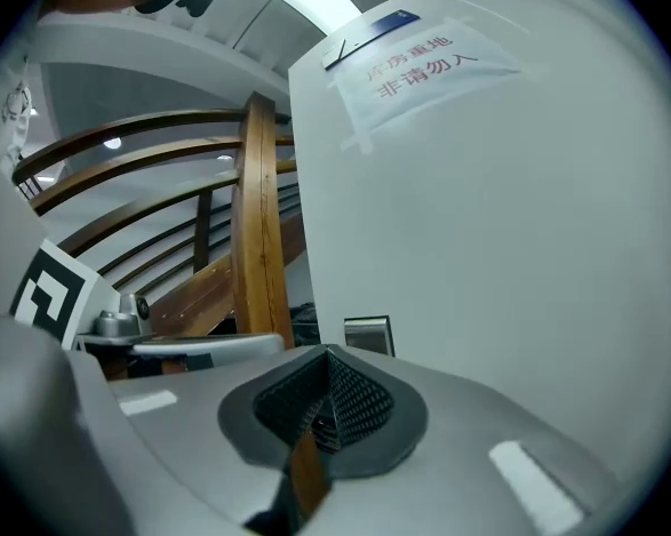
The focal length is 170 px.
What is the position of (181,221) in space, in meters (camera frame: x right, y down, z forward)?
(-1.937, -0.575, 1.699)

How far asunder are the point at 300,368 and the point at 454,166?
0.268 metres

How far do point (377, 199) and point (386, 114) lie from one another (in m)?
0.157

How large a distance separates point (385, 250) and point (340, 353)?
0.174 metres

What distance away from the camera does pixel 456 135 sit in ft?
0.554

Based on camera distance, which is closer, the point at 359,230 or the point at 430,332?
the point at 430,332

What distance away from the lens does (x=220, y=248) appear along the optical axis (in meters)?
1.979

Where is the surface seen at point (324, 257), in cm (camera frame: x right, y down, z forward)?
(-2.0, -1.8, 30.1)

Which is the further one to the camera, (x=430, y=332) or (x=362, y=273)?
(x=362, y=273)

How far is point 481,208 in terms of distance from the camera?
16.2 cm

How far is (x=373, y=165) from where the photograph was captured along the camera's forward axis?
24.4 centimetres

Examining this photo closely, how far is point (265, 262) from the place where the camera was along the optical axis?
1.902 feet

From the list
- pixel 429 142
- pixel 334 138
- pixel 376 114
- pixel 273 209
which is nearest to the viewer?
pixel 429 142

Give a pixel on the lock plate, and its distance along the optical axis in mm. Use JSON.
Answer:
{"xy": [367, 334], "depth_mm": 244}

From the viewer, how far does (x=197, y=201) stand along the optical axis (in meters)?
1.864

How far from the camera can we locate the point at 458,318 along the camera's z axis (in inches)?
7.09

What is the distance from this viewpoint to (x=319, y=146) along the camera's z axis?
1.018 ft

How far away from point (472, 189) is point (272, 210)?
65.3 centimetres
